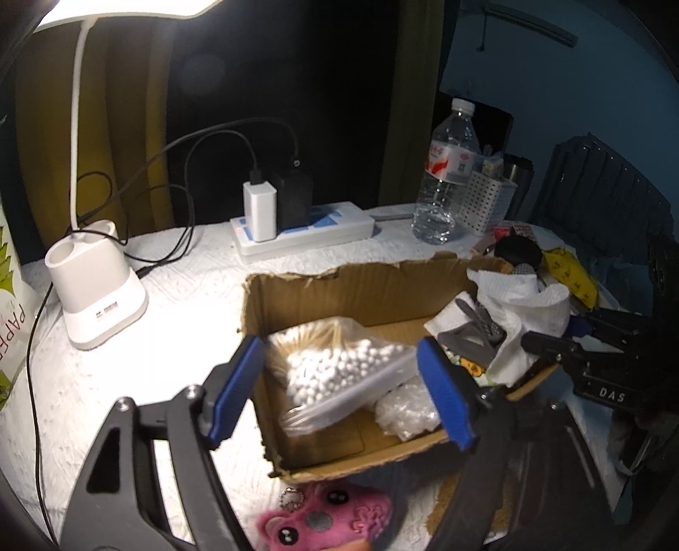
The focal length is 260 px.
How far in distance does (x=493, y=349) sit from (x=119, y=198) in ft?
1.834

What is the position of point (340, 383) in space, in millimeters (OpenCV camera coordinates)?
(1, 58, 129)

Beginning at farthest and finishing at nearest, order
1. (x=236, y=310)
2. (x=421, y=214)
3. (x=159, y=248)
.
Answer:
(x=421, y=214), (x=159, y=248), (x=236, y=310)

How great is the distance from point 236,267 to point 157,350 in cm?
13.1

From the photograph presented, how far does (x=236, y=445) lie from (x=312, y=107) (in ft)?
2.596

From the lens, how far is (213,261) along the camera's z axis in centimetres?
27.8

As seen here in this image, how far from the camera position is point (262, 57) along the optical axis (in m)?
0.473

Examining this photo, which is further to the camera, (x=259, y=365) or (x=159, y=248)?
(x=159, y=248)

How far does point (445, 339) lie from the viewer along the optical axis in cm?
19.3

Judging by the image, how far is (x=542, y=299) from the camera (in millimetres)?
149

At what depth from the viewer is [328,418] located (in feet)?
0.385

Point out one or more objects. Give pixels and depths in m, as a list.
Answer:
- cardboard box (340, 288): 0.197 m
- bench (178, 322): 0.203 m

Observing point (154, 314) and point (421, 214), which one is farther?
point (421, 214)

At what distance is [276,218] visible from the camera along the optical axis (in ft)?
0.916

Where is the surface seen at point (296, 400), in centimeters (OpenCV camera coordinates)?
(-2.1, 6.4, 12.0)

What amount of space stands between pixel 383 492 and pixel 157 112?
0.511 meters

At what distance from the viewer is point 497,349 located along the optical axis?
190 millimetres

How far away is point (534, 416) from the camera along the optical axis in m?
0.058
